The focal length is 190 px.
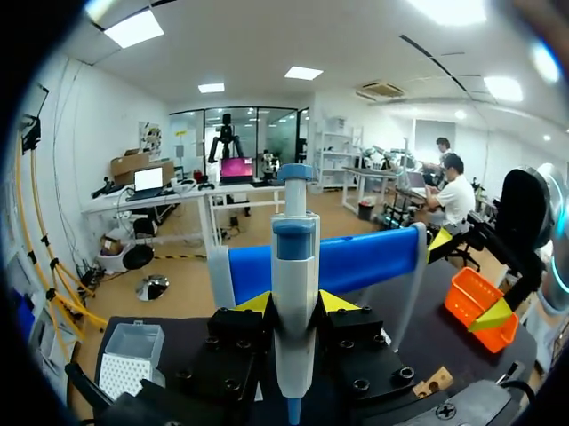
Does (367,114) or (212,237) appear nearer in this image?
(212,237)

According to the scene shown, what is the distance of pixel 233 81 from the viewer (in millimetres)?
3116

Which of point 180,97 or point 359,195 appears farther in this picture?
point 180,97

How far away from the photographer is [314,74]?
8.994 ft

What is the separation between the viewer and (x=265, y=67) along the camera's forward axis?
8.436 feet

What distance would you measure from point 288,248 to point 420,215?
2191 mm

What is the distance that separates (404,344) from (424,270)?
0.34 m

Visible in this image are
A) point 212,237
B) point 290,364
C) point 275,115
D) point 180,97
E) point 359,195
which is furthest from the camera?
point 275,115

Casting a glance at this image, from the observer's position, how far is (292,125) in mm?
5320

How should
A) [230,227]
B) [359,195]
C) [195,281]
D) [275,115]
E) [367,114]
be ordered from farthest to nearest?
[275,115]
[367,114]
[359,195]
[230,227]
[195,281]

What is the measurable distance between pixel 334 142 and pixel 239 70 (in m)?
2.93

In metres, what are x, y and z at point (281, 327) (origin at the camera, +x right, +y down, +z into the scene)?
(-0.006, 0.057, 0.089)

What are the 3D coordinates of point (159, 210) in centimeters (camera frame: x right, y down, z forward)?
(-215.7, -17.3, 250.9)

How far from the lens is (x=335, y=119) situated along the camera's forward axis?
4.14m

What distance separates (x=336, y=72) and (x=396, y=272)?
3.79m

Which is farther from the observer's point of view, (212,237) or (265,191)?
(212,237)

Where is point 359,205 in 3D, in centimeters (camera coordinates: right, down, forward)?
(107.4, -25.6, 289.6)

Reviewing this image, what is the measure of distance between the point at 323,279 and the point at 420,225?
177 mm

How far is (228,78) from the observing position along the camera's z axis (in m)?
2.92

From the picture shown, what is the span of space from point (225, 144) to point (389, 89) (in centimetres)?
337.1

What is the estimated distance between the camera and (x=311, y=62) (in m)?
2.32

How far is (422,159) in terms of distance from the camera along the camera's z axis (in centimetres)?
475.2

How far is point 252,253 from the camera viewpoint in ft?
0.59
